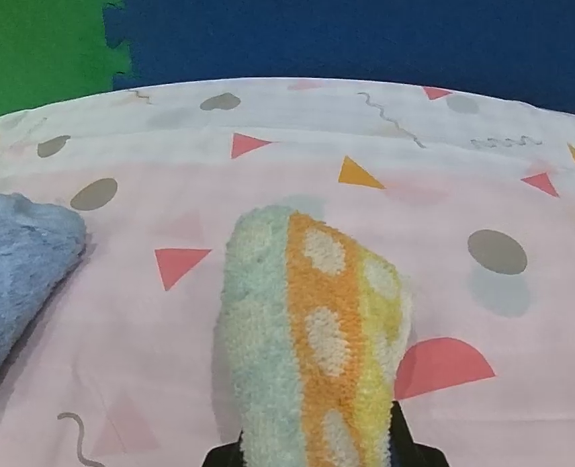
Q: camera to the point at column 175, row 461 distance pls
(Unit: inches) Round it. Just the number.
A: 4
Q: How much further from the lens than the point at column 170, row 410 is the point at column 473, row 222? (Unit: inches) Round it. Just the number.
A: 3
Q: What's the range from the camera to the point at column 36, row 427? (Unit: inches) Round it. Just the number.
A: 5
Q: Of the point at column 22, row 141 and the point at column 483, row 158, which lies nearer to the camera?
A: point at column 483, row 158
Q: How much distance separates the camera from the point at column 346, row 422? (Unit: inches) Round it. Just the number.
A: 3
Q: Taking depth into account, what's the distance between the point at column 175, row 461 and the point at column 36, row 427? (Unit: inches) Round it. Just the number.
A: 2
